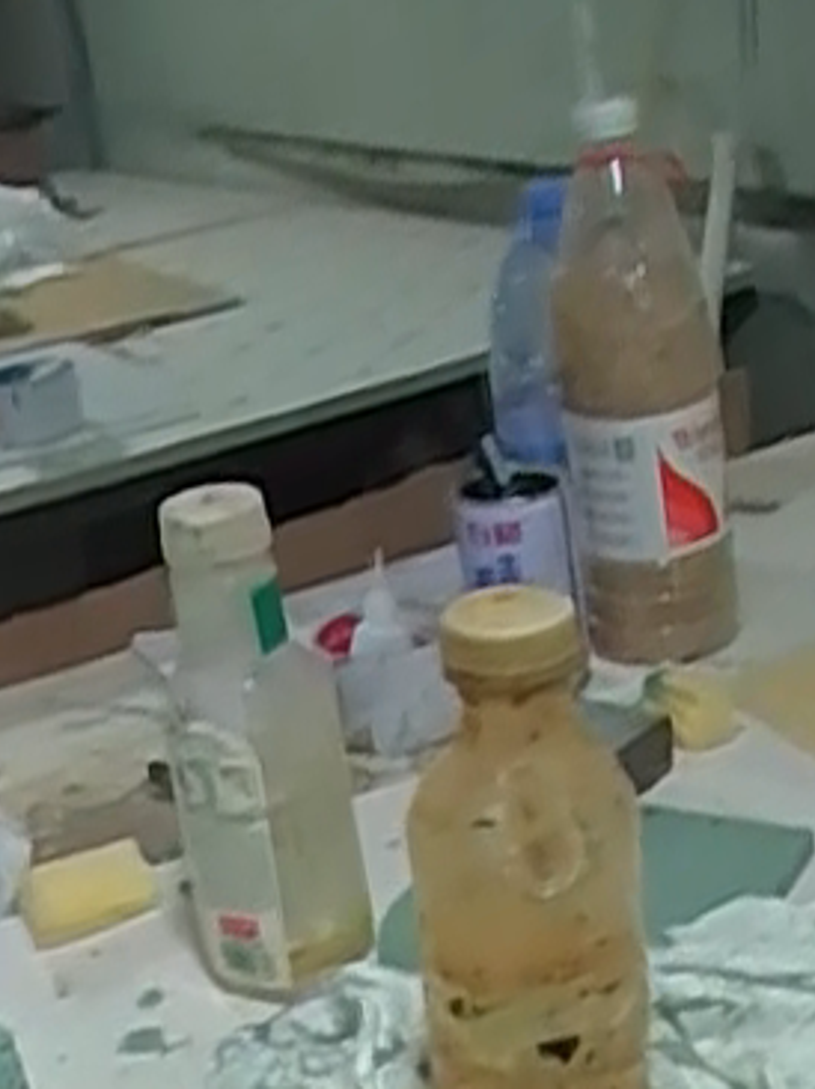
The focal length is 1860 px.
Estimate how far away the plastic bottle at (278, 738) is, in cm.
71.8
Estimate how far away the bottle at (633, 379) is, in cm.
99.9
